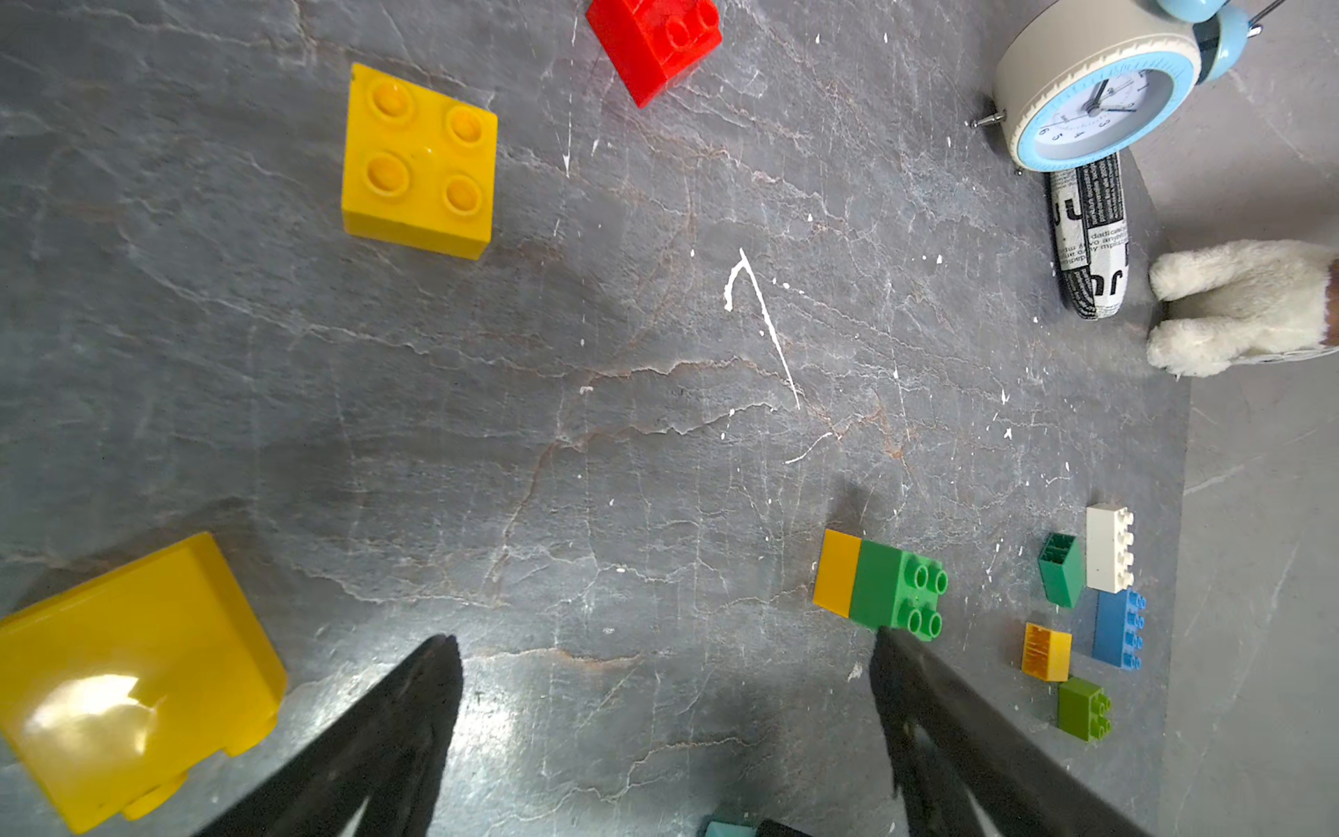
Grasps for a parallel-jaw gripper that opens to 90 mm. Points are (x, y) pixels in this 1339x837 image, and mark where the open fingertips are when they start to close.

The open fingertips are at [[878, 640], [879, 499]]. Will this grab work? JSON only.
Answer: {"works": true}

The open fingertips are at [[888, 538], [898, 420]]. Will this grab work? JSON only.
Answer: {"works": false, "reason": "finger_hits_object"}

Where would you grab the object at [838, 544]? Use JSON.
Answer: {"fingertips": [[850, 626], [873, 515]]}

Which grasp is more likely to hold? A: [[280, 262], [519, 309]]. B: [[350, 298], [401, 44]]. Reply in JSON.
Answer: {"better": "B", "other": "slips"}

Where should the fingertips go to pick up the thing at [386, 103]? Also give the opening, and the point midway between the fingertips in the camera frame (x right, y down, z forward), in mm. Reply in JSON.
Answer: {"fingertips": [[289, 145], [524, 211]], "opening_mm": 55, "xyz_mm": [-65, -54, 123]}

